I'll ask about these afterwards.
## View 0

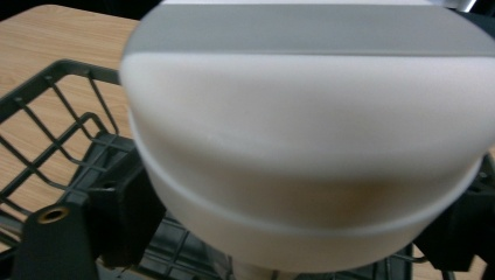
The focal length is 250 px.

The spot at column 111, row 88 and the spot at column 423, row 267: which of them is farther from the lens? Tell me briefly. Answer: Probably the spot at column 111, row 88.
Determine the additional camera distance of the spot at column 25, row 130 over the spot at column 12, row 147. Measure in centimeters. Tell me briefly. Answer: The gap is 11.6 centimetres.
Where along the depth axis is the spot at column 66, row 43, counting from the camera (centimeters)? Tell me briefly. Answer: Estimated at 36.5 centimetres.
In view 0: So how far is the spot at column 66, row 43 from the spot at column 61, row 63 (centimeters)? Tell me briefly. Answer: The distance is about 27.9 centimetres.
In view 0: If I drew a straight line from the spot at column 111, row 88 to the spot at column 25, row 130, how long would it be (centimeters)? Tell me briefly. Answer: Somewhere around 9.2 centimetres.
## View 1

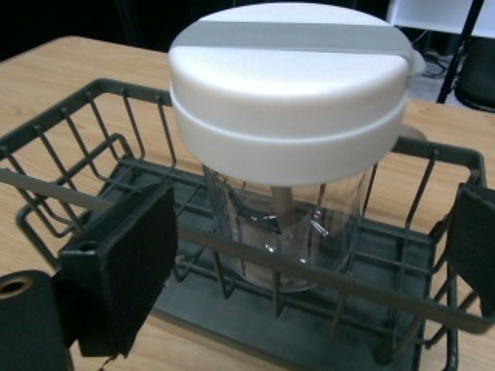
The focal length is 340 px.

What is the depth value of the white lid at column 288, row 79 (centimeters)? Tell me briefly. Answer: 8.9 centimetres, roughly.
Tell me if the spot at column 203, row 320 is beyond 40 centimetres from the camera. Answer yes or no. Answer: no
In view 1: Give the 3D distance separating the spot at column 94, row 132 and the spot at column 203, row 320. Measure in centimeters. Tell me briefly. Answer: It comes to 25.3 centimetres.
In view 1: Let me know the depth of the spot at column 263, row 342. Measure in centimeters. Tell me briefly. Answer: 18.4 centimetres.
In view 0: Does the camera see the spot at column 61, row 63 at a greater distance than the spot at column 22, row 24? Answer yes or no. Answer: no
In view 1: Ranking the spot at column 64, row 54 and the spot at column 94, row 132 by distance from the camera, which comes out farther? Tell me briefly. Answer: Probably the spot at column 64, row 54.
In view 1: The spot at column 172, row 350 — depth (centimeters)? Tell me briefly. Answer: That's 19.8 centimetres.
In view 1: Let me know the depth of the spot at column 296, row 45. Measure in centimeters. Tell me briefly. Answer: The depth is 10.4 centimetres.
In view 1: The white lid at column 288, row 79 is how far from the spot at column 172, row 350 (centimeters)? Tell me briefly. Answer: approx 17.4 centimetres
